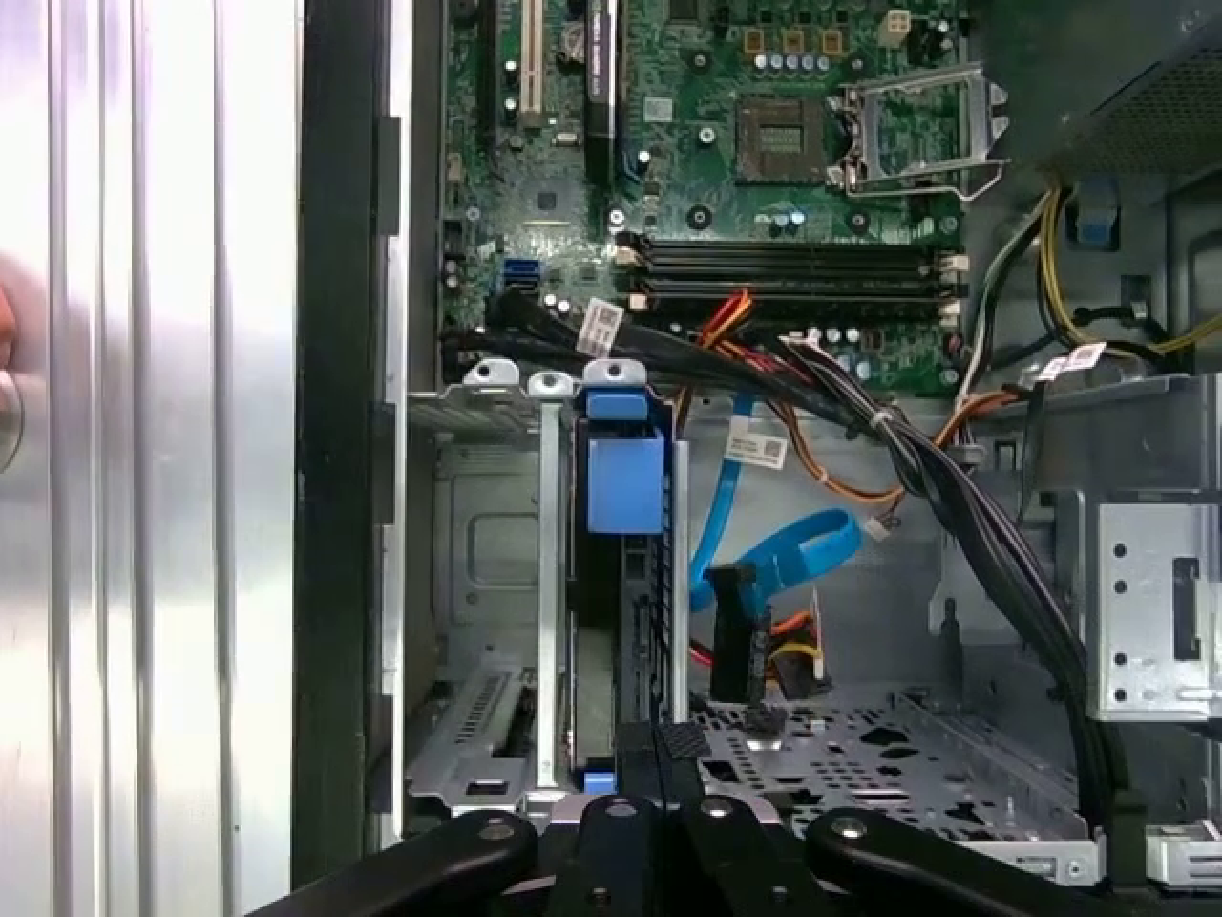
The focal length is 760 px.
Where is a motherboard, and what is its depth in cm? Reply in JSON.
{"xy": [659, 157], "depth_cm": 35.5}
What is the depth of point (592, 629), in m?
0.215
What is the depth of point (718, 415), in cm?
36.4
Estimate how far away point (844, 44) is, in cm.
35.6
